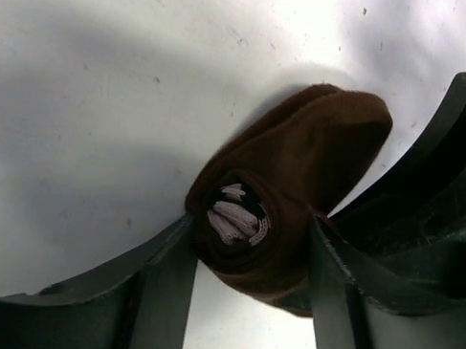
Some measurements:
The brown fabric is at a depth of 6.4 in.
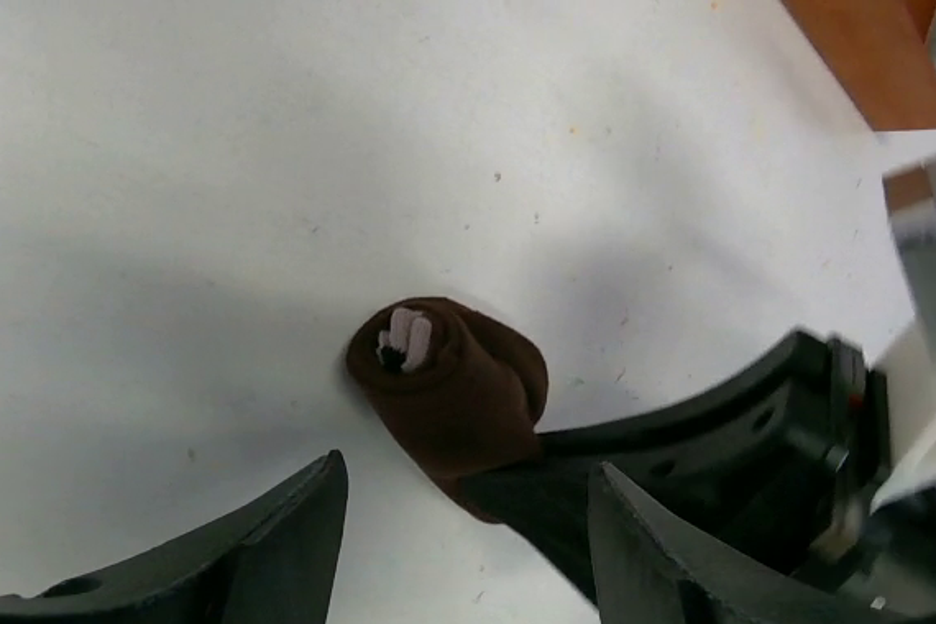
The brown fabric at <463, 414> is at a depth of 8.0 in.
